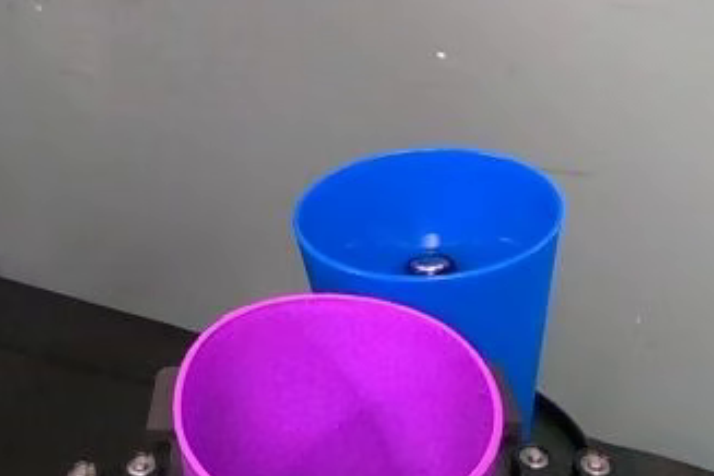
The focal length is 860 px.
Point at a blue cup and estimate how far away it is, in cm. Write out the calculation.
Pixel: (435, 232)
Opposite edges: (335, 170), (546, 309)
Size in the image = sqrt((546 - 335)^2 + (309 - 170)^2) = 253 px
Actual size ≈ 6.3 cm
Distance from the camera = focal length * actual size / size in the image = 860 * 6.3 / 253 = 21.4 cm
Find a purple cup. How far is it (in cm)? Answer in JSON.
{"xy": [339, 418], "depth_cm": 15.6}
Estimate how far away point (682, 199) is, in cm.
60.8
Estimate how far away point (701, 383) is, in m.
0.67
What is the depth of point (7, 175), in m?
1.00
